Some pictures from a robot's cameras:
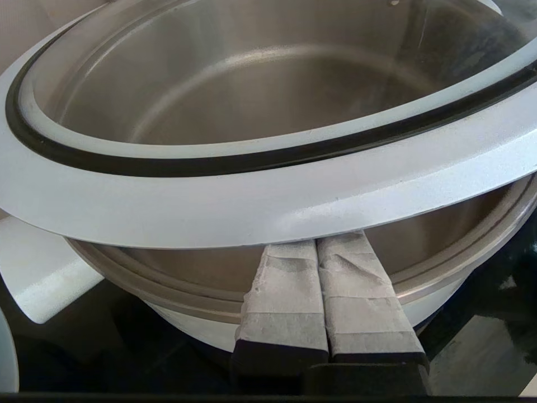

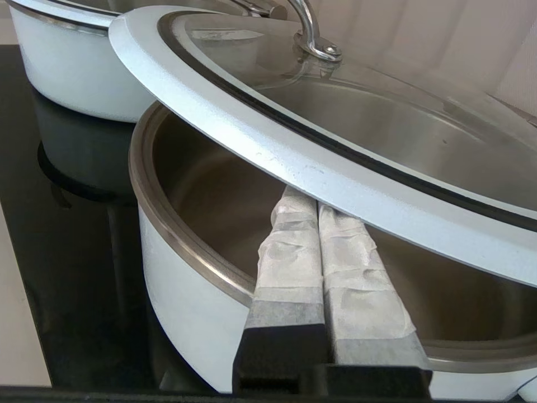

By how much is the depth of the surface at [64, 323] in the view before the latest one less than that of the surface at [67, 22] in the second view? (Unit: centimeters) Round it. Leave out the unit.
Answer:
9
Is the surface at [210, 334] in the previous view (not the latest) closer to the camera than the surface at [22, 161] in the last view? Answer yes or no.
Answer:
Yes
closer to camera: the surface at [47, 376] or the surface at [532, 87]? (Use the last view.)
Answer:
surface at [47, 376]
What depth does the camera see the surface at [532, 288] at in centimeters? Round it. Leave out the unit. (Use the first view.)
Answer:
26
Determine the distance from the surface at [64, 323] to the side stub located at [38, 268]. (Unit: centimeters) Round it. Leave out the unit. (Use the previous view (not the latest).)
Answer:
10
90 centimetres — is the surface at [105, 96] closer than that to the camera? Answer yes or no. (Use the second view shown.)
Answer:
Yes
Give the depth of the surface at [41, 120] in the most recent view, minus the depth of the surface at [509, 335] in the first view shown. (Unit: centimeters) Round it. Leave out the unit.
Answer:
20
